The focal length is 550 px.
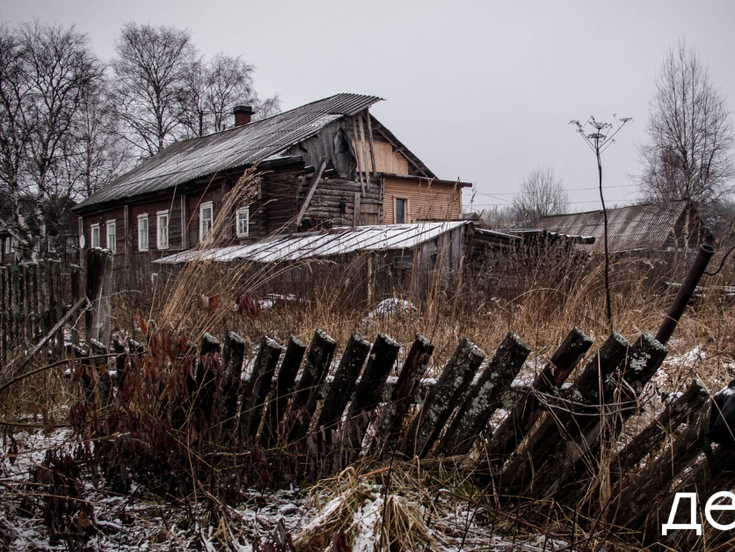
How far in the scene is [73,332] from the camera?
3214 mm

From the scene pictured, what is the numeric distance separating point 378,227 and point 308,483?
9057 millimetres

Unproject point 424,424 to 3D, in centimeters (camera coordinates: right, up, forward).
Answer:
(21, -54, 198)

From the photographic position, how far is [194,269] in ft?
8.60

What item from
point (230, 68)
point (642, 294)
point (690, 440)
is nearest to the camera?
point (690, 440)

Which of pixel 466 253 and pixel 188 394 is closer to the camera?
pixel 188 394

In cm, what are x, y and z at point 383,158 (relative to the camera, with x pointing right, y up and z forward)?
(63, 425, 1989)

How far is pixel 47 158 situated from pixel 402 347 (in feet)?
74.9

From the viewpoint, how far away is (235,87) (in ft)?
97.4

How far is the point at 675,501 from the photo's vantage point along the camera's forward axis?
4.85ft

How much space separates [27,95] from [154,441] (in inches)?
945

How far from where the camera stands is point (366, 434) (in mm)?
2135

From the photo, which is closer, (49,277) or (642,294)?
(49,277)

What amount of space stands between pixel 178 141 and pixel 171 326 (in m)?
28.0

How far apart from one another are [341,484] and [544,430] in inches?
28.0

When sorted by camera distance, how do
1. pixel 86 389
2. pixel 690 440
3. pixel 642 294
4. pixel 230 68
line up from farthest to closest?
pixel 230 68
pixel 642 294
pixel 86 389
pixel 690 440

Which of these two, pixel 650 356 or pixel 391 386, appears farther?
pixel 391 386

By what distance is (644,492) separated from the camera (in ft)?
5.06

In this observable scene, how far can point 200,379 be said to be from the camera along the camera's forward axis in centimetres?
240

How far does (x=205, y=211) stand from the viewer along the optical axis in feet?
58.4

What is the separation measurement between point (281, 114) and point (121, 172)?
10.8 metres

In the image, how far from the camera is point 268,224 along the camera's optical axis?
16373 mm

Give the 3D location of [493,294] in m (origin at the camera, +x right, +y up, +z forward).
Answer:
(1.04, -0.15, 4.45)
